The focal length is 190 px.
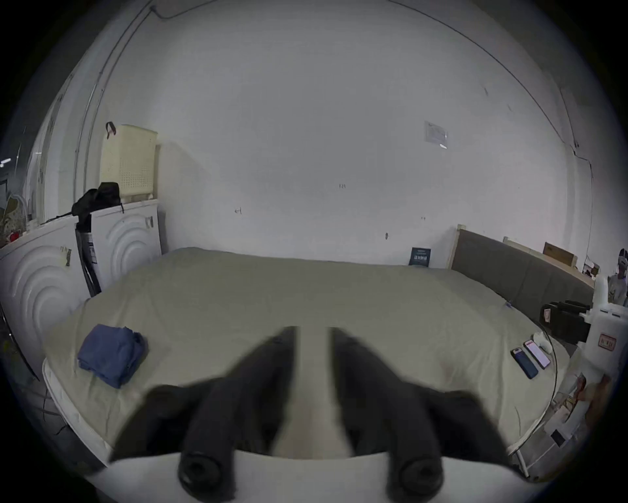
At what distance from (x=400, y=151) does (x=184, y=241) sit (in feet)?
5.27

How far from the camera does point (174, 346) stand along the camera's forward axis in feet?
1.15

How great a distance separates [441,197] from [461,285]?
643 mm

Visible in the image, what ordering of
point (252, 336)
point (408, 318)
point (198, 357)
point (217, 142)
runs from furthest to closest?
1. point (217, 142)
2. point (408, 318)
3. point (252, 336)
4. point (198, 357)

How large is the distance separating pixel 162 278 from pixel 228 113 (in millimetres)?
1050

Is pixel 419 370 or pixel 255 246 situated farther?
pixel 255 246

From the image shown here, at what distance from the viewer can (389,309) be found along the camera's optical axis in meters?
0.64

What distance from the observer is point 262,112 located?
907 mm

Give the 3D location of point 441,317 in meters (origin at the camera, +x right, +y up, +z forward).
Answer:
(0.490, -0.251, 0.579)

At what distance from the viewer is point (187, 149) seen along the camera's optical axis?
0.94 meters

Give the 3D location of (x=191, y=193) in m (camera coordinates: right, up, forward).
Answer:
(-0.830, 0.396, 1.038)

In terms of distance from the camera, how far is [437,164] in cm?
103.4

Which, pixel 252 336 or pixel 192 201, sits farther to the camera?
pixel 192 201

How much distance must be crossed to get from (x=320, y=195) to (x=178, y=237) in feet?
3.47

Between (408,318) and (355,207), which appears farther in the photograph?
(355,207)

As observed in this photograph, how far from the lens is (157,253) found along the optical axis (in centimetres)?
98.4

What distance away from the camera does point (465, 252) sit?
1.02 meters

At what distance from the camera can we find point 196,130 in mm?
904

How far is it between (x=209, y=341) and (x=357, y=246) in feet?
3.28

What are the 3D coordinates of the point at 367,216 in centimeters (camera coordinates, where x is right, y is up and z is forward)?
(34.0, 22.5, 113.6)

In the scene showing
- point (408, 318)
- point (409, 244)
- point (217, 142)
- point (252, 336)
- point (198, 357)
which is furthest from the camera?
point (409, 244)

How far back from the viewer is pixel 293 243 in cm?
116.5

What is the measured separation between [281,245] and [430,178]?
112.9cm
